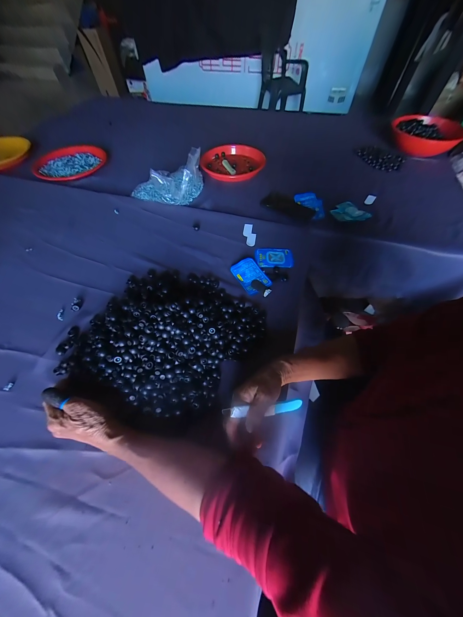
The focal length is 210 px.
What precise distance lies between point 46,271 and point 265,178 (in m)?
0.805

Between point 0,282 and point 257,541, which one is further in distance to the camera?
point 0,282

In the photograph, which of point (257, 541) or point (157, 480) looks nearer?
point (257, 541)

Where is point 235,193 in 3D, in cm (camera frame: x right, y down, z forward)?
(1.7, -43.6, 80.7)

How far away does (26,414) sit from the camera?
367mm

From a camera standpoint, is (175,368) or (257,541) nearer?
(257,541)

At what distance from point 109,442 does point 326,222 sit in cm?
71.2

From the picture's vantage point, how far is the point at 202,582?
0.884 ft

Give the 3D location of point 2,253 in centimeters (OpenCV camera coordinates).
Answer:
(-61.2, -14.7, 57.0)

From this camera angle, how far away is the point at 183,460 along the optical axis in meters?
0.289

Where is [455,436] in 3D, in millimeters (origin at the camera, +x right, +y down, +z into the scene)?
(318, 182, 303)

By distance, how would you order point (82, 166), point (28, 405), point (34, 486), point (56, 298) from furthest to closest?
point (82, 166)
point (56, 298)
point (28, 405)
point (34, 486)

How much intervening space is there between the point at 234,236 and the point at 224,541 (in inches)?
22.91

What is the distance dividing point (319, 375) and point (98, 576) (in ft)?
1.352

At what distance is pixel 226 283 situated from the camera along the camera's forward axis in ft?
1.656

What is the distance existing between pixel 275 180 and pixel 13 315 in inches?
36.26

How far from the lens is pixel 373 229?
2.015ft

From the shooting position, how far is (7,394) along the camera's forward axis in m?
0.380

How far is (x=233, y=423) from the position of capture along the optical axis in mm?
312

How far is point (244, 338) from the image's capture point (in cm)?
41.6

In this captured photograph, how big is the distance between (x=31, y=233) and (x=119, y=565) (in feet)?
2.451

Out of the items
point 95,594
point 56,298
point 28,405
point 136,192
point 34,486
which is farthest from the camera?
point 136,192

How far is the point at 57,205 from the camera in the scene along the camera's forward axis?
25.73 inches
